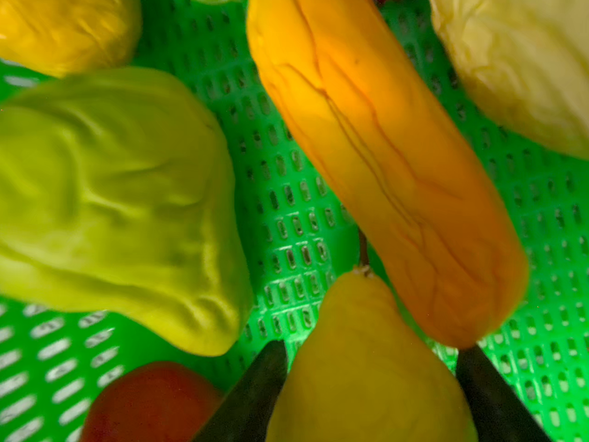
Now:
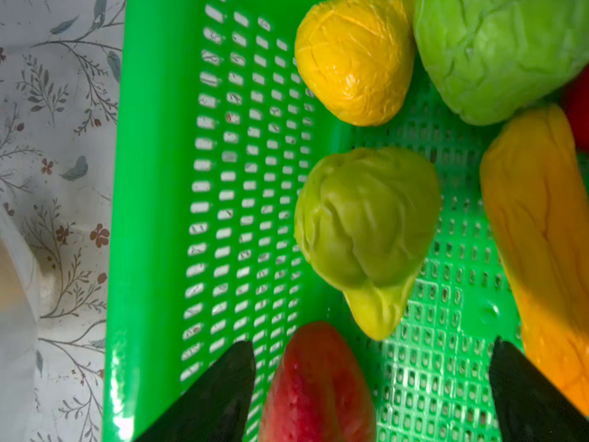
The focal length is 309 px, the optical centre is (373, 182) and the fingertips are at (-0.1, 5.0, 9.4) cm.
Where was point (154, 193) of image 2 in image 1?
out of view
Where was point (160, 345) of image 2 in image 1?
out of view
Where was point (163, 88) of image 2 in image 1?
out of view
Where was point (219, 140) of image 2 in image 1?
out of view
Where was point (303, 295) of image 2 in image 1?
[118, 341]
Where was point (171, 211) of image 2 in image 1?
out of view
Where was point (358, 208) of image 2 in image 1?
out of view
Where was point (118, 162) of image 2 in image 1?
out of view
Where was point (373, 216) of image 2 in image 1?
[15, 167]
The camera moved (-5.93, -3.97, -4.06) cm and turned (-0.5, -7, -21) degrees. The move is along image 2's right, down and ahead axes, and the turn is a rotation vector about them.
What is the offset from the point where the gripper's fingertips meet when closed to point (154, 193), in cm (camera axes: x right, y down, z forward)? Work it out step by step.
Match in image 1: out of view, so can't triangulate
Estimated depth ≈ 10.1 cm
Right of the camera = (x − centre x) × depth ÷ focal length = (154 − 373) × 10.1 ÷ 309 = -7.2 cm
Down from the camera = (y − centre y) × depth ÷ focal length = (193 − 182) × 10.1 ÷ 309 = 0.4 cm
Offset = (right, down, depth) − fingertips = (-7.2, 0.4, 10.1) − (-0.1, 5.0, 9.4) = (-7.1, -4.6, 0.7) cm
Between the fingers? no
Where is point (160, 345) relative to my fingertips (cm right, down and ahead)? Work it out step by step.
Match in image 1: out of view, so can't triangulate
Estimated depth ≈ 10.5 cm
Right of the camera ≈ -7.2 cm
Down from the camera ≈ 5.2 cm
Offset = (right, down, depth) − fingertips = (-7.2, 5.2, 10.5) − (-0.1, 5.0, 9.4) = (-7.1, 0.2, 1.1) cm
Between the fingers? no
